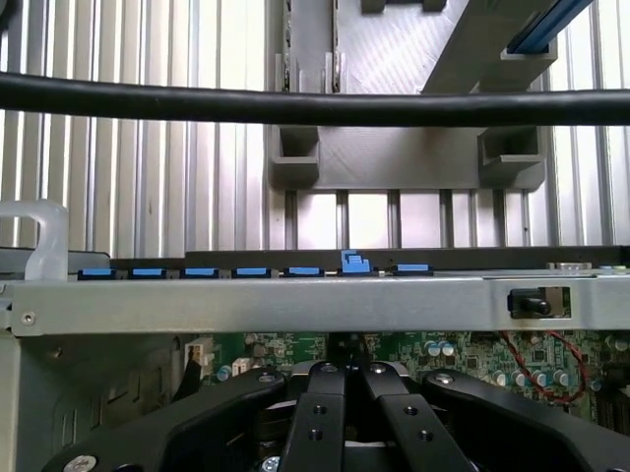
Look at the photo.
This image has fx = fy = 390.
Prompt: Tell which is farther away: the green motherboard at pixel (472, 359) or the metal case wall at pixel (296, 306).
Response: green motherboard

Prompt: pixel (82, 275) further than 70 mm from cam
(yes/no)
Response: yes

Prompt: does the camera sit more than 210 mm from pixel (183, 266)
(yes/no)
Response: yes

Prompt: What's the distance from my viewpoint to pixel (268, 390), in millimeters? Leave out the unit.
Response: 103

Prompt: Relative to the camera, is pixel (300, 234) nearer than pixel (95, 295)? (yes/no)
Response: no

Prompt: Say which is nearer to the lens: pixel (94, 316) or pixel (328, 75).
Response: pixel (94, 316)

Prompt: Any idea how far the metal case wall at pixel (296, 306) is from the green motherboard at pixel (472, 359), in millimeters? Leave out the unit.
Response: 192

